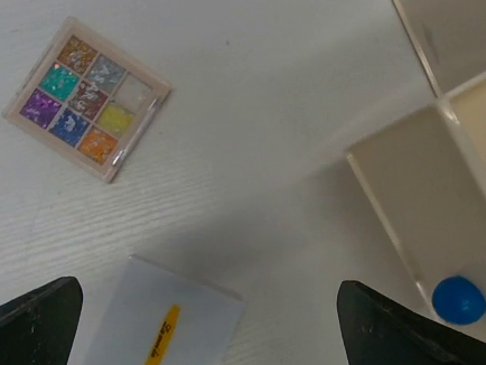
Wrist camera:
Q1. Is the statement 'the blue knob is to the right of the gripper, as the camera sees it' false or true?
A. true
B. false
A1. A

Q2. Always grabbing the leftmost remaining item in view, which of the colourful eyeshadow palette or the blue knob gets picked second?
A. the blue knob
B. the colourful eyeshadow palette
A2. A

Q3. Would shoving the colourful eyeshadow palette rightward bring it closer to the middle of the picture?
A. no
B. yes
A3. B

